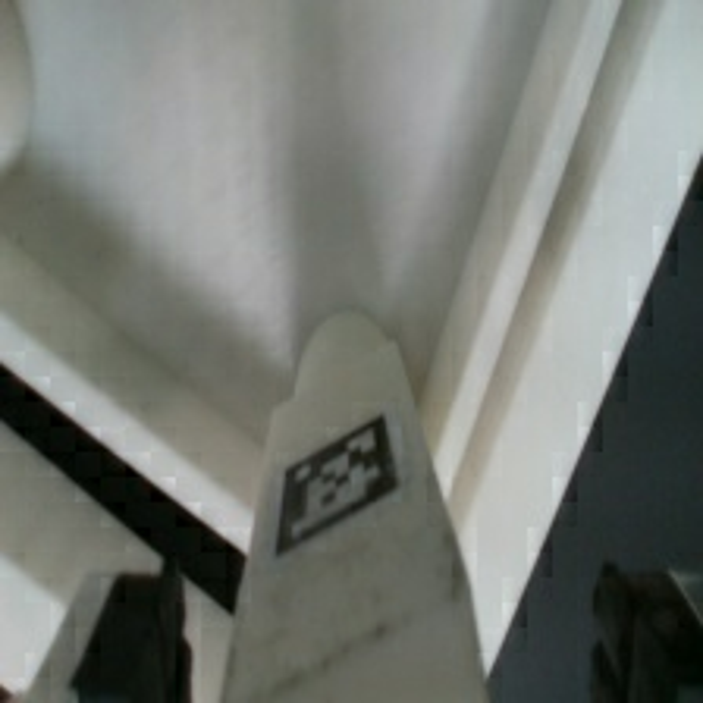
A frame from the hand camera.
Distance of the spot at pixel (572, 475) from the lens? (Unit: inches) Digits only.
6.1
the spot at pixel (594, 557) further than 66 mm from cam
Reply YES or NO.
YES.
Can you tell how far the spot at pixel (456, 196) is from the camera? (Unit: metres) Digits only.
0.129
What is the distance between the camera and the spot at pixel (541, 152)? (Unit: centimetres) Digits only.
10.9
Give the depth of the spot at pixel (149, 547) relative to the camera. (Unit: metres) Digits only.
0.137
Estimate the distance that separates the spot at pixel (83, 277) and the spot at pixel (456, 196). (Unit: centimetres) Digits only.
9.7
